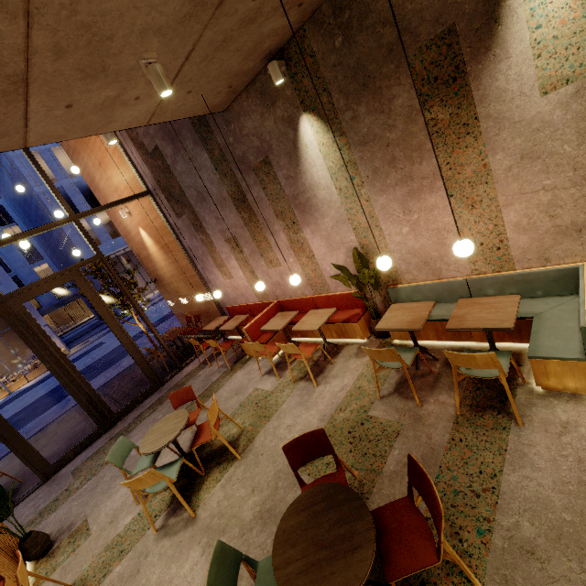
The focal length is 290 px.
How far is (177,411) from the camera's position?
4535 mm

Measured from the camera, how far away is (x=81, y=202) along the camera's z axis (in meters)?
27.2

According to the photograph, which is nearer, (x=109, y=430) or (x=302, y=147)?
(x=302, y=147)

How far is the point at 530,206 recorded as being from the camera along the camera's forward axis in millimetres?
3281

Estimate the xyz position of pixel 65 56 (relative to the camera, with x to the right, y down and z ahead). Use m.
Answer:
(-1.83, -1.90, 2.36)

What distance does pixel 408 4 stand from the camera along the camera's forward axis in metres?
3.01

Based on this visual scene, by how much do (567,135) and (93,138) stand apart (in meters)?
10.5

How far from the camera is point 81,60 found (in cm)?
248

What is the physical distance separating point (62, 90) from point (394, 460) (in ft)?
15.9

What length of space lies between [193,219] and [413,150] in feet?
18.4

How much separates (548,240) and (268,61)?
432 cm

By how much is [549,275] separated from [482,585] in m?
3.14

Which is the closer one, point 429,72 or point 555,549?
point 555,549

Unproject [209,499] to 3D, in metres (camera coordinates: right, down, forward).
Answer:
(-1.07, 2.64, 3.75)

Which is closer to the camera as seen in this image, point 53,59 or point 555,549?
point 555,549

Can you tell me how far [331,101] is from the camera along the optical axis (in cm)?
397

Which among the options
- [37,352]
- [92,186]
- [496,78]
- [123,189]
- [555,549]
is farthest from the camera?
[92,186]

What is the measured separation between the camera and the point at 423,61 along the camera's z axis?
3.18m

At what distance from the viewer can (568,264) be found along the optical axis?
335 cm

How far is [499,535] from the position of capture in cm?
221

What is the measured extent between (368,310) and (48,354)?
22.3 ft

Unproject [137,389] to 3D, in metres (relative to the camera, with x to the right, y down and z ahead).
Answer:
(-4.45, 2.77, 8.41)

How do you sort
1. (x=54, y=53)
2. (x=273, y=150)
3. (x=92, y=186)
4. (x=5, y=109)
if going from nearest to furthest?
(x=54, y=53) → (x=5, y=109) → (x=273, y=150) → (x=92, y=186)
